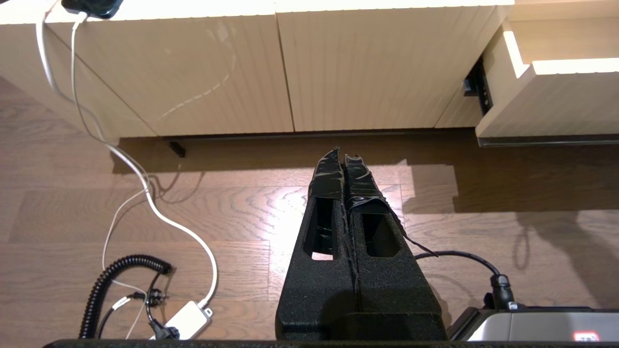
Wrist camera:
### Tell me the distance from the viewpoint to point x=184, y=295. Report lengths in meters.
About 0.768 meters.

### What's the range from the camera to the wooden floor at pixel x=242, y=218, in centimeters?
Roughly 81.6 centimeters from the viewpoint.

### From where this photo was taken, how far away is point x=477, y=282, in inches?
I'd say 29.3 inches.

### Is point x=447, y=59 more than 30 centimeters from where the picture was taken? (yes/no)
yes

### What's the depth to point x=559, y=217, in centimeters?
Its depth is about 77.7 centimeters.

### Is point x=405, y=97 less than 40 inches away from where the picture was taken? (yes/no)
yes

